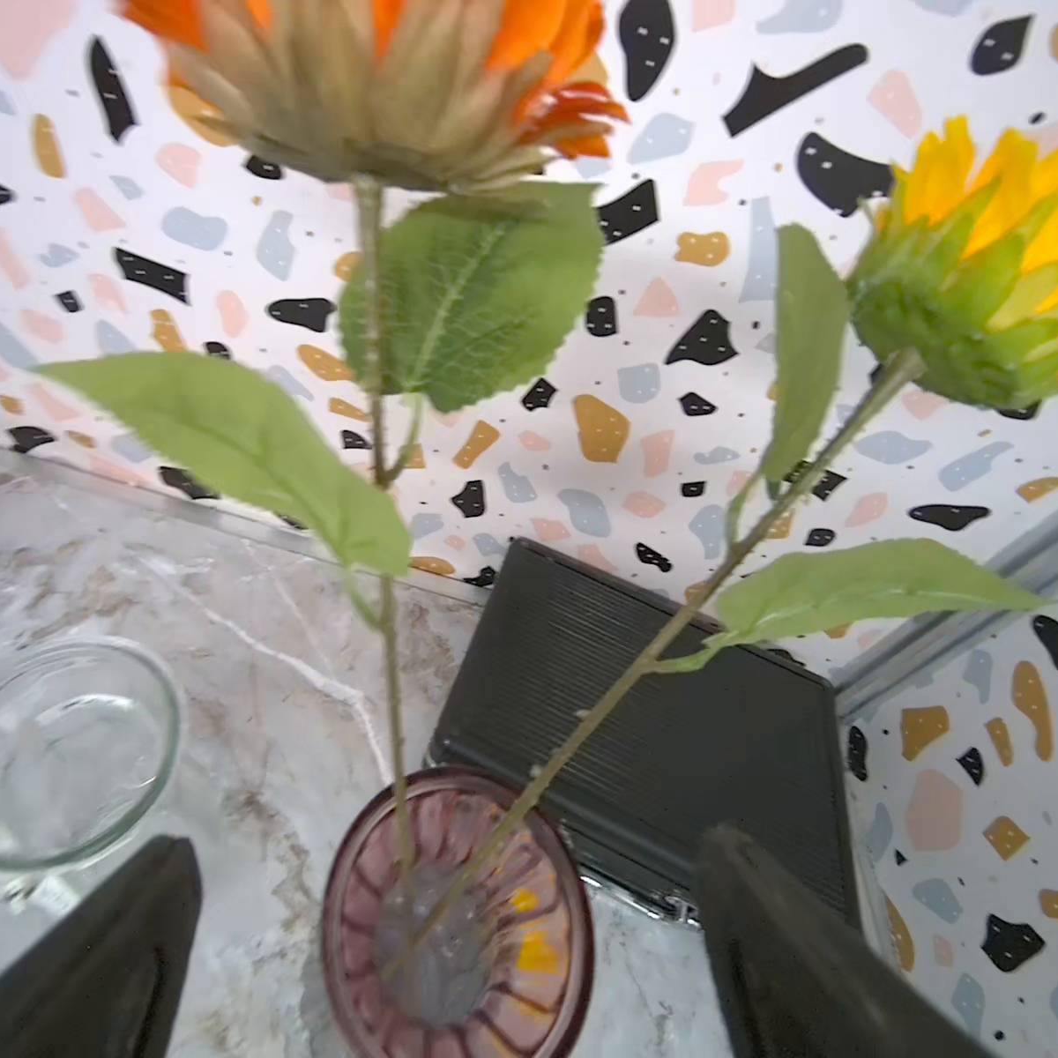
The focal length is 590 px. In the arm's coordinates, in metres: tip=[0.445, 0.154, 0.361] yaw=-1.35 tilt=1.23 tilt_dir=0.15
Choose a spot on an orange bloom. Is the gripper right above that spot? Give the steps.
Orange bloom: at (425, 93)
Going straight down, the gripper lands at: (371, 1002)
Gap right in the image ≈ -0.021 m, ignoring height (the point only appears right of the landing spot because of the viewpoint)
Gap up in the image ≈ 0.113 m
Image right, in the arm's axes = (cos(yaw), sin(yaw)) = (cos(-1.35), sin(-1.35)) = (0.219, -0.976)
Image up, in the arm's axes = (-sin(yaw), cos(yaw)) = (0.976, 0.219)
Move = gap right * image right + gap up * image up = -0.021 * (0.219, -0.976) + 0.113 * (0.976, 0.219) = (0.106, 0.045) m
Goal = tip + move = (0.445, 0.154) + (0.106, 0.045) = (0.551, 0.199) m
Length of the move = sqrt(0.106^2 + 0.045^2) = 0.115 m
Lined up (within 0.02 m)? 0.115 >= 0.02, so no
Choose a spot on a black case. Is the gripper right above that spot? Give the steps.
Black case: at (713, 747)
Going straight down, the gripper lands at: (371, 1002)
Gap right in the image ≈ 0.251 m
Gap up in the image ≈ 0.165 m
Image right, in the arm's axes = (cos(yaw), sin(yaw)) = (cos(-1.35), sin(-1.35)) = (0.219, -0.976)
Image up, in the arm's axes = (-sin(yaw), cos(yaw)) = (0.976, 0.219)
Move = gap right * image right + gap up * image up = 0.251 * (0.219, -0.976) + 0.165 * (0.976, 0.219) = (0.216, -0.209) m
Goal = tip + move = (0.445, 0.154) + (0.216, -0.209) = (0.661, -0.055) m
Length of the move = sqrt(0.216^2 + (-0.209)^2) = 0.301 m
Lined up (within 0.02 m)? 0.301 >= 0.02, so no
